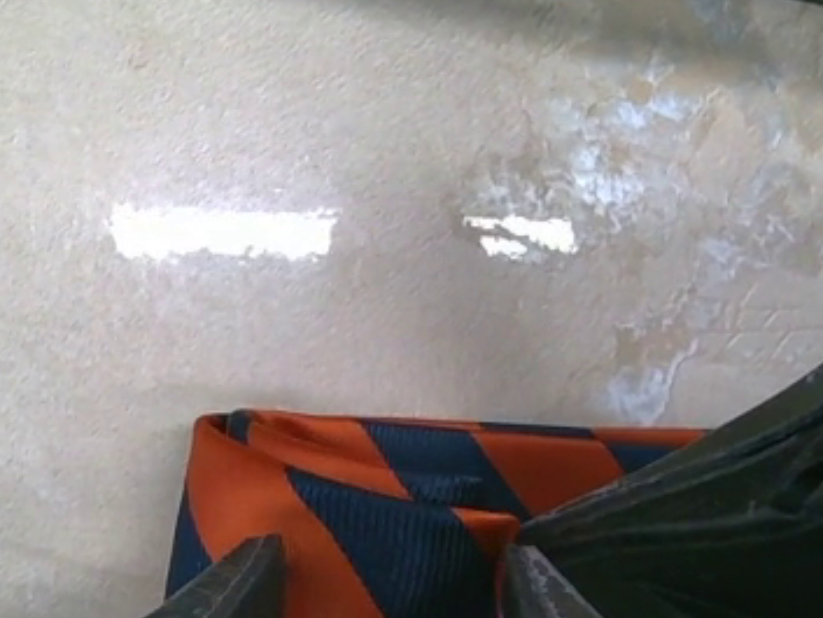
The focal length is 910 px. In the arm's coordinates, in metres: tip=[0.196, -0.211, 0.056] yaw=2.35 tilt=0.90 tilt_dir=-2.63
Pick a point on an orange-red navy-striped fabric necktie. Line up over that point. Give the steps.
Orange-red navy-striped fabric necktie: pixel (397, 516)
Where the gripper would land: (391, 570)
Error right in the picture ≈ 0.000 m
Error up in the picture ≈ 0.008 m
Picture right, in the arm's axes = (cos(yaw), sin(yaw)) = (cos(2.35), sin(2.35)) = (-0.703, 0.711)
Picture up, in the arm's axes = (-sin(yaw), cos(yaw)) = (-0.711, -0.703)
Move = error right · picture right + error up · picture up = 0.000 · (-0.703, 0.711) + 0.008 · (-0.711, -0.703) = (-0.006, -0.006) m
Target = tip + move = (0.196, -0.211) + (-0.006, -0.006) = (0.190, -0.217) m
Length of the move = √((-0.006)² + (-0.006)²) = 0.008 m
Lined up before the move (within 0.02 m)? 0.008 < 0.02, so yes
